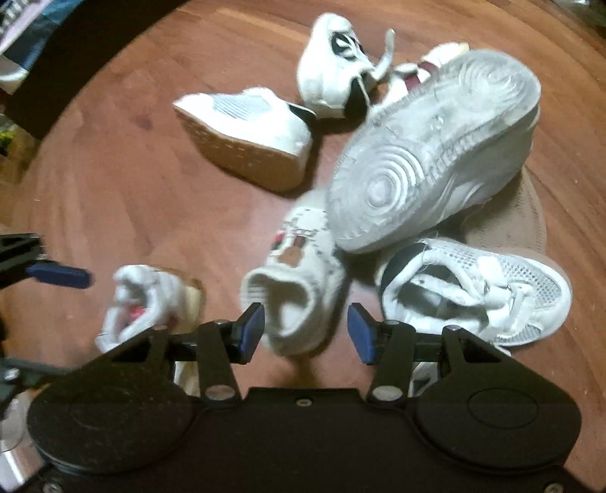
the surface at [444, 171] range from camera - 134 millimeters
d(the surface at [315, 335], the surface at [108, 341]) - 171 millimeters
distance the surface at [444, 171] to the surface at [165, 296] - 219 millimeters
